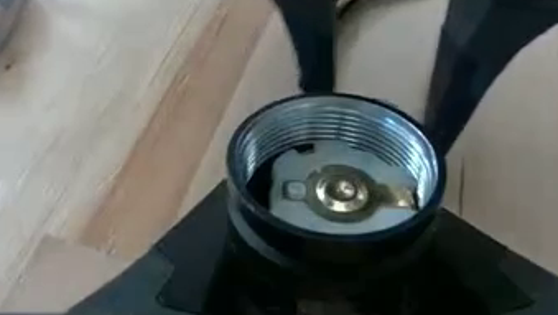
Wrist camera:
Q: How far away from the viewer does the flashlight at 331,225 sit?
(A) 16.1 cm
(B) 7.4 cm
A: (B)
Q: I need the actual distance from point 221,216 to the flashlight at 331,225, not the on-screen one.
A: 2.1 cm
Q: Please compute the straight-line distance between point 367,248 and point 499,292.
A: 1.6 cm
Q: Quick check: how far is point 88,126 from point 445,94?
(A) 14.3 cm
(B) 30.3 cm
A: (A)
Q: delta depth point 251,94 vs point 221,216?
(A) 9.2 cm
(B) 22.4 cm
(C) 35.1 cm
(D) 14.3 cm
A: (D)
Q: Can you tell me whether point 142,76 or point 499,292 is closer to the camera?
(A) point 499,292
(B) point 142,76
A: (A)
